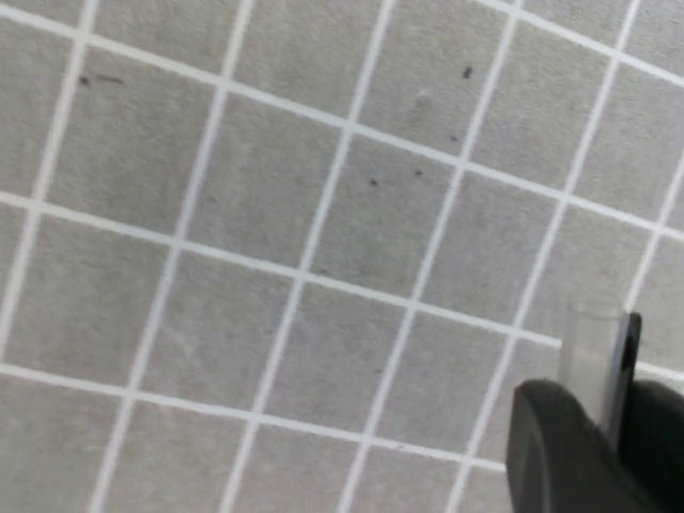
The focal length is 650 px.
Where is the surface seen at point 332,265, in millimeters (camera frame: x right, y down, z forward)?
(-2, -2, 203)

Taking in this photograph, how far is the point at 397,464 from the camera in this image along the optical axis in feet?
0.727

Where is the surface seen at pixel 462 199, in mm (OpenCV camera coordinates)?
(40, -23, 208)

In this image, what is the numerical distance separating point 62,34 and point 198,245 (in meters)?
0.067

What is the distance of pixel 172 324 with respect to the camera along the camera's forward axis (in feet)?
0.642

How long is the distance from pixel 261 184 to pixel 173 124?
30mm

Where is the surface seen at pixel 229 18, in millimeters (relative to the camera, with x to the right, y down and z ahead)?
(-31, -71, 184)

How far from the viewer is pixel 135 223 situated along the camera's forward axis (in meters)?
0.189

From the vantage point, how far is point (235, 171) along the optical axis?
0.192 m

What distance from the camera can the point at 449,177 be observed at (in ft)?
0.676

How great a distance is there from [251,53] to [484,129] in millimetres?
76

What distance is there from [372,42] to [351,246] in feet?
0.201

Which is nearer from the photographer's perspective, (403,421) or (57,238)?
(57,238)

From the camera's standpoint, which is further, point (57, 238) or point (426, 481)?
point (426, 481)

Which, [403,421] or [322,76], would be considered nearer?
[322,76]

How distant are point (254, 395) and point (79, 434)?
0.053m

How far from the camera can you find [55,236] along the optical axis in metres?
0.185

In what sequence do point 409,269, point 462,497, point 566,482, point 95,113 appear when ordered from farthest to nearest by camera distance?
point 462,497 > point 409,269 > point 95,113 > point 566,482

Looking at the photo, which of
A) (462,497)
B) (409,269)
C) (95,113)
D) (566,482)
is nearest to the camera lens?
(566,482)

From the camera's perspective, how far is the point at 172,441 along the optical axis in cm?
20.2

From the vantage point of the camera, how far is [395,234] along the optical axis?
0.206 m

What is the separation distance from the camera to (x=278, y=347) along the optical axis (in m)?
0.204

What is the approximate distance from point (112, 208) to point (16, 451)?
7.8 centimetres
